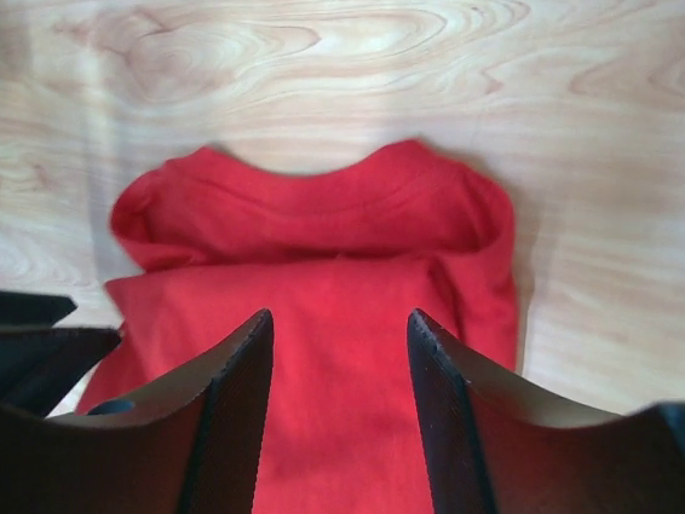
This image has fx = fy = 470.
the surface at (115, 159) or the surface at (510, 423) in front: the surface at (510, 423)
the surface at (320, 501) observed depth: 0.222 m
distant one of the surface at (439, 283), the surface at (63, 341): the surface at (63, 341)
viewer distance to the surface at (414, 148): 0.200 m
